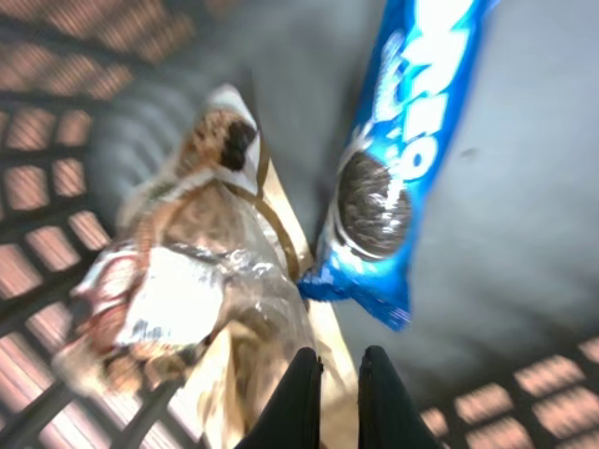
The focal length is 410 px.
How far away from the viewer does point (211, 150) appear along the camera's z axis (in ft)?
0.573

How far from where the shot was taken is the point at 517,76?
0.182 meters

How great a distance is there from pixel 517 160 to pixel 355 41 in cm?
9.8

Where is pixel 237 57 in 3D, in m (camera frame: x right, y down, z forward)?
(-0.030, -0.081, 0.201)

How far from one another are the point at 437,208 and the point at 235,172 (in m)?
0.104

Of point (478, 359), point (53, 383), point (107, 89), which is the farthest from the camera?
point (478, 359)

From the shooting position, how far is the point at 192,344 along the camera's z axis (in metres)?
0.180

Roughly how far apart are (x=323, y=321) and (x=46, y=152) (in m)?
0.161

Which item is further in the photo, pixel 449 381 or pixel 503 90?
pixel 449 381

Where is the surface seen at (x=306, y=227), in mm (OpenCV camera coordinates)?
(4, 2, 221)

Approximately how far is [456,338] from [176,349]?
0.489 ft

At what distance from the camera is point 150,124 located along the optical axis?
0.216 m

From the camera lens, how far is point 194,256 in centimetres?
17.2

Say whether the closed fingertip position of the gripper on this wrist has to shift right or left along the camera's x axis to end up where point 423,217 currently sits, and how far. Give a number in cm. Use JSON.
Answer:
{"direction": "right", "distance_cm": 5.8}

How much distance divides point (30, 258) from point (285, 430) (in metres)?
0.172

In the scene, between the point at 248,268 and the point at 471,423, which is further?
the point at 471,423

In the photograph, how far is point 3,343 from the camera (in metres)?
0.162

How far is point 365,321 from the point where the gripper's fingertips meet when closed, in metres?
0.142

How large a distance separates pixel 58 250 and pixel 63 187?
0.032 metres

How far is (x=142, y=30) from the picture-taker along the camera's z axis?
165 millimetres

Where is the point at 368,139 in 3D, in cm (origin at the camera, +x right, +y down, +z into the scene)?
(2.8, -3.4, 16.1)

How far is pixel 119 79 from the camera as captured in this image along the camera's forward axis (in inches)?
7.32

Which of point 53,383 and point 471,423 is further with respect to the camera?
point 471,423

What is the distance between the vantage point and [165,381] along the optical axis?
0.182 meters

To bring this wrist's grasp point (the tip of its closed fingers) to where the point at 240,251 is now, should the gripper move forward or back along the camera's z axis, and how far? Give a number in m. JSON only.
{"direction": "forward", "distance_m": 0.082}

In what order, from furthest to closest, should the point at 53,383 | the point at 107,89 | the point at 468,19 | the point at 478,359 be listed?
the point at 478,359 > the point at 107,89 > the point at 53,383 > the point at 468,19

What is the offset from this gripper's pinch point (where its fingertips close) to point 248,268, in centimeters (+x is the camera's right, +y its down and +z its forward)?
(-2.9, -1.5, 8.4)
